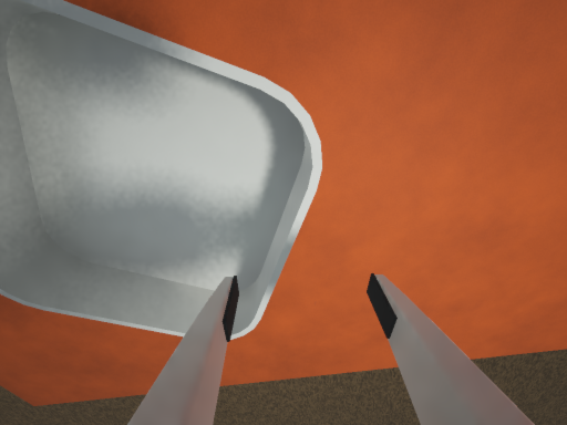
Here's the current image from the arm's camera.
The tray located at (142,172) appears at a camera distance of 147 millimetres.
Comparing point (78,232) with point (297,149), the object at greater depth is point (78,232).
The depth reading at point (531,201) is 161 millimetres.
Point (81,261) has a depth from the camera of 181 millimetres.
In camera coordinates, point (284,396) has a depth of 1766 millimetres.
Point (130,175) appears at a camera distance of 148 millimetres.
